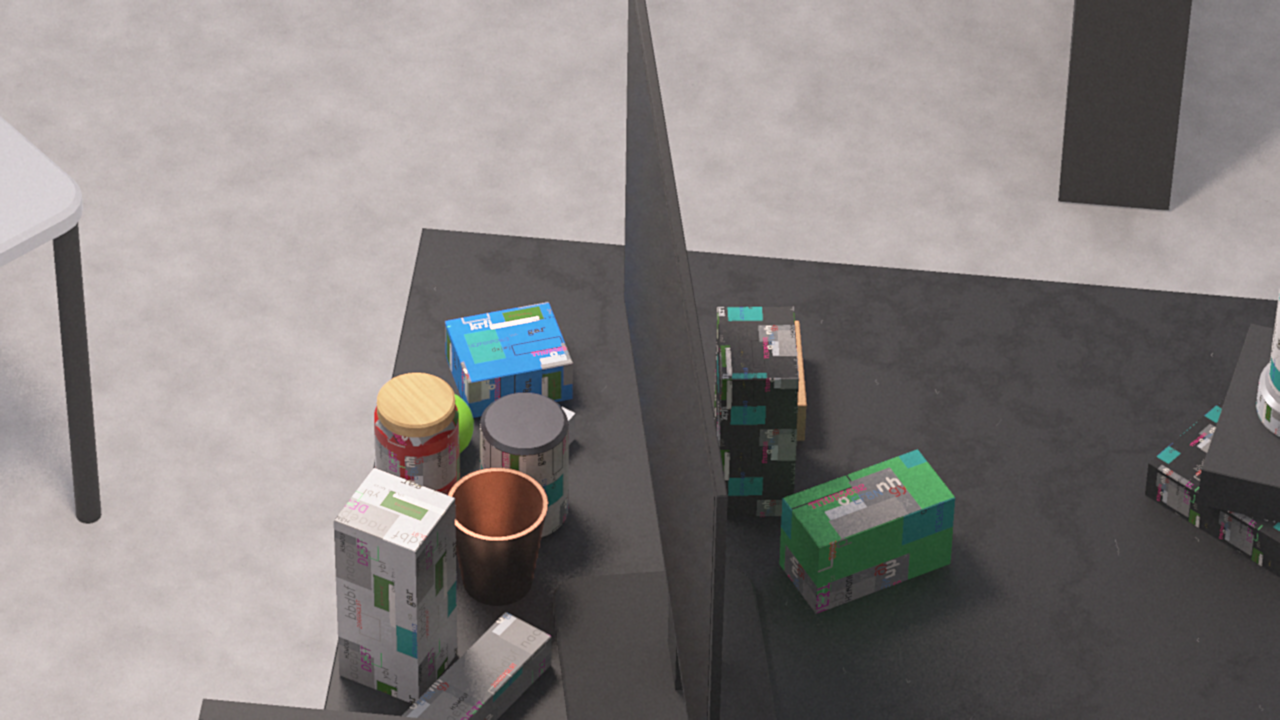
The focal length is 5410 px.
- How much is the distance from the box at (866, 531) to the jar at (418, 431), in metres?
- 0.4 m
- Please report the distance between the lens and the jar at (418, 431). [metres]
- 4.5 m
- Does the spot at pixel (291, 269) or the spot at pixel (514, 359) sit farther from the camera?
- The spot at pixel (291, 269)
